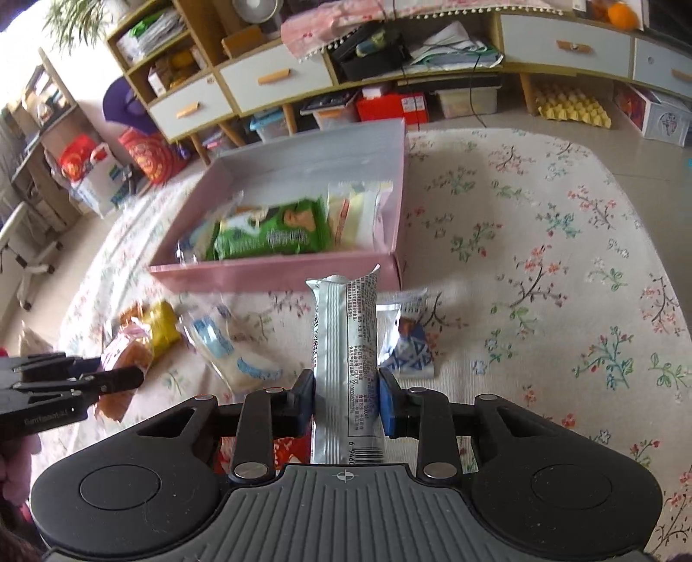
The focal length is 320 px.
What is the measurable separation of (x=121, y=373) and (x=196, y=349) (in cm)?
8.0

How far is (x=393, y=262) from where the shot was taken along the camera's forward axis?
215mm

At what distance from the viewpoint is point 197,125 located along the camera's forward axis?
1.041 meters

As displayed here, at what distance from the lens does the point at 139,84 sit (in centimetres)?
87.1

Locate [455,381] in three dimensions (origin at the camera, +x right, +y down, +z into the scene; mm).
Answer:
(69, 53, 193)

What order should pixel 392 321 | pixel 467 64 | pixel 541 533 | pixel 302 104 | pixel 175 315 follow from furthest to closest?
pixel 302 104 > pixel 467 64 > pixel 175 315 > pixel 392 321 > pixel 541 533

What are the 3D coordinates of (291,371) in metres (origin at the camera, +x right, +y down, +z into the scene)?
(-0.041, 0.053, 0.231)

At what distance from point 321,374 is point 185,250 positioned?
0.248 m

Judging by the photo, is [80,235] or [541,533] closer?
[541,533]

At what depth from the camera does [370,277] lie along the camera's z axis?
15.2cm

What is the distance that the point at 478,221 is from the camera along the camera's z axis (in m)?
0.258

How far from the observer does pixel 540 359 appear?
182mm

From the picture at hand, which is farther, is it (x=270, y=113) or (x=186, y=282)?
(x=270, y=113)

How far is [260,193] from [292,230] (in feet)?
0.488

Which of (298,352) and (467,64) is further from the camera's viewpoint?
(467,64)

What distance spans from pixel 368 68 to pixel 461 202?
80.0 cm

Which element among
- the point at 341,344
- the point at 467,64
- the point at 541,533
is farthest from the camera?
the point at 467,64

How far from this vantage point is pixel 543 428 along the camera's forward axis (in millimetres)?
65

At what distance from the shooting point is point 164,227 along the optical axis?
0.406 metres

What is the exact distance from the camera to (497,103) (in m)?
0.903

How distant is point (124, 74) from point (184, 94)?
0.318 m

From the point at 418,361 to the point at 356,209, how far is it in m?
0.145

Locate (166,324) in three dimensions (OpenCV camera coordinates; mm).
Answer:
(-170, 24, 270)
